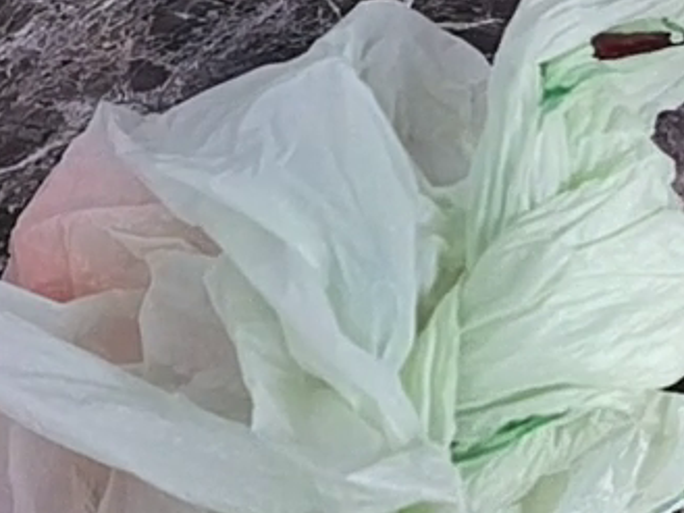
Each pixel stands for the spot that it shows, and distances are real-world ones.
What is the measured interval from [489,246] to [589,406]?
31 mm

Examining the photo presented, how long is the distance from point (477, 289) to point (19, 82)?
0.231 m

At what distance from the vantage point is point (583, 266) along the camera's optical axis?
0.362ft

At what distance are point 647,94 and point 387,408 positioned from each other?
0.230 feet

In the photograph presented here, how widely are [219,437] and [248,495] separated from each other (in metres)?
0.010

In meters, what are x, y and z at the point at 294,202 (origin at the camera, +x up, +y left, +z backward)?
(0.009, 0.008, -0.125)

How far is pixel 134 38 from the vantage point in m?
0.282

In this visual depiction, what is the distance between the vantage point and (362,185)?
0.129 m

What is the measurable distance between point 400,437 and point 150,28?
23.8 centimetres

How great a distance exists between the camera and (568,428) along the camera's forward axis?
4.66 inches

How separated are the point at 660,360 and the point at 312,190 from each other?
0.067 metres

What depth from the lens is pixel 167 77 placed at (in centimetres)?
27.8

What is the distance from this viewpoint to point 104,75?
274mm

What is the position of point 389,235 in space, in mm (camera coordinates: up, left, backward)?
(4, -8, -122)

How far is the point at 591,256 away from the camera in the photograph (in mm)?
110

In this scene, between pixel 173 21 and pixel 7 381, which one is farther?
pixel 173 21

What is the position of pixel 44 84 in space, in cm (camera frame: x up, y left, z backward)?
(6.8, 12.3, -26.9)

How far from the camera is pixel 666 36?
112mm

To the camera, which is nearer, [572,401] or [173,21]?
[572,401]

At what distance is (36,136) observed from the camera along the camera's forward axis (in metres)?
0.262

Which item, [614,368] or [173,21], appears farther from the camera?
[173,21]
